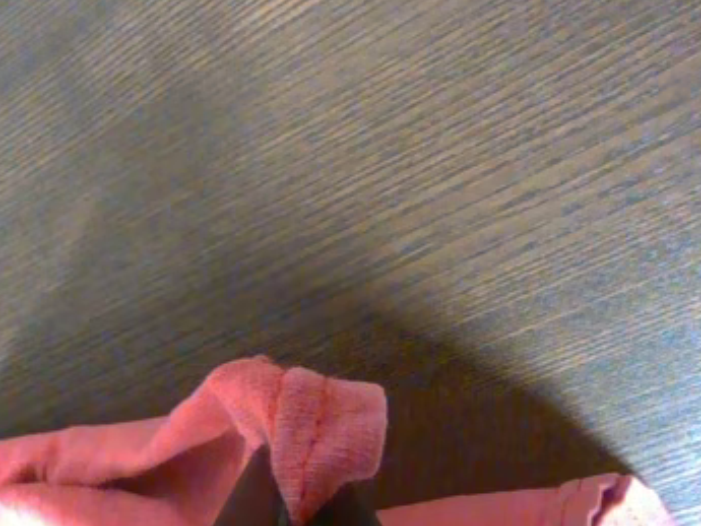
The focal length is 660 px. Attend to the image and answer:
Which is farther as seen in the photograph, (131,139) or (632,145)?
(131,139)

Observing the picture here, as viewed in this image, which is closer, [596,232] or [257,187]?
[596,232]

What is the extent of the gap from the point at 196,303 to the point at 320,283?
0.151 ft

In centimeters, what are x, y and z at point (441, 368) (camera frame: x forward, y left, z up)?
(21.2, -2.8, -3.3)

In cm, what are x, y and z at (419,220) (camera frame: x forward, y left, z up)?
(21.2, -2.1, 1.4)

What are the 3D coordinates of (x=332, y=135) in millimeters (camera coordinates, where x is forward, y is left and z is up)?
(217, 6, 42)

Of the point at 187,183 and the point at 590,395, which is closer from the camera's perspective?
the point at 590,395

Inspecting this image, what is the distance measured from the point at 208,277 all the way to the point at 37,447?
8.8 centimetres

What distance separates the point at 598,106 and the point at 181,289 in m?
0.147

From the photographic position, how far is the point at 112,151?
235mm

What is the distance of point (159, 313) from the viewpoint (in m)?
0.234

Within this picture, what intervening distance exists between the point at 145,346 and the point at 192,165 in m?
0.068

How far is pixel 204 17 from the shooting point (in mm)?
225

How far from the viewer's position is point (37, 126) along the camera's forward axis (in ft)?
0.795

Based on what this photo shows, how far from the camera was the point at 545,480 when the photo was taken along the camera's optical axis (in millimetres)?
207

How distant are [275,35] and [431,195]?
7.6 centimetres

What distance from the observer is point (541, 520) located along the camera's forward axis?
20.2 cm

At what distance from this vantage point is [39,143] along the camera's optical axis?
0.796 feet

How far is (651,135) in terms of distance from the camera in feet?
0.642

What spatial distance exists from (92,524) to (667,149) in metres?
0.208

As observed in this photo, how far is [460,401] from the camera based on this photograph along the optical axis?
0.692 ft
